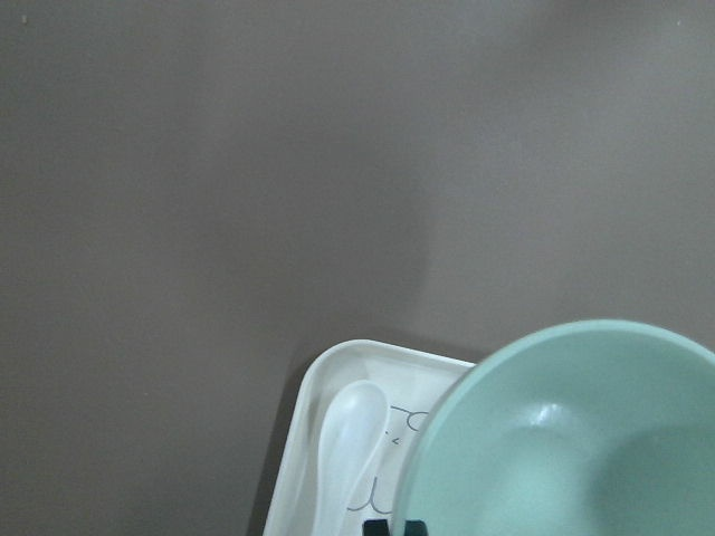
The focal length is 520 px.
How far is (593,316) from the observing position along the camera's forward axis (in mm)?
348

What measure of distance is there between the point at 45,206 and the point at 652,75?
0.40 metres

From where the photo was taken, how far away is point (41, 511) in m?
0.26

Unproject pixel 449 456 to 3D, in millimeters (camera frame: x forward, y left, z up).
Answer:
(192, -34, -68)

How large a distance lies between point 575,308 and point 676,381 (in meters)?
0.16

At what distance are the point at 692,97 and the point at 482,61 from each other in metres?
0.17

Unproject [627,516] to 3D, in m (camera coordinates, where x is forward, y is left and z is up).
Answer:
(0.197, -0.102, -0.093)

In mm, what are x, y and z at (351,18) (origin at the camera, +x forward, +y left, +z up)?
(311, 4, 152)

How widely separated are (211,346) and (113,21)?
0.18 metres

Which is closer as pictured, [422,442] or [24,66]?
[422,442]

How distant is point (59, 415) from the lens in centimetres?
26.7

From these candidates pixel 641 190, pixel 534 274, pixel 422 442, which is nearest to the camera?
pixel 422 442

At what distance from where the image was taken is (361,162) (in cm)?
31.1

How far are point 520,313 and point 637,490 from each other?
14.9cm

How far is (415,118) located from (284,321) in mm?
146

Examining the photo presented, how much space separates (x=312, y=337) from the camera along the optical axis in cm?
30.1

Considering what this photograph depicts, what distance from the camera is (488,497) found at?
0.648ft

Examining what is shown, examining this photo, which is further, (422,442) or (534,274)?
(534,274)

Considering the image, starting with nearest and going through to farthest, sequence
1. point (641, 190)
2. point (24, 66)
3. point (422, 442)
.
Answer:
point (422, 442), point (24, 66), point (641, 190)

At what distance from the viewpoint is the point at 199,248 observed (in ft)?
0.94

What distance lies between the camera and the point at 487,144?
332mm

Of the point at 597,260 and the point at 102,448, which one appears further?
the point at 597,260

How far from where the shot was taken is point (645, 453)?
0.20 meters
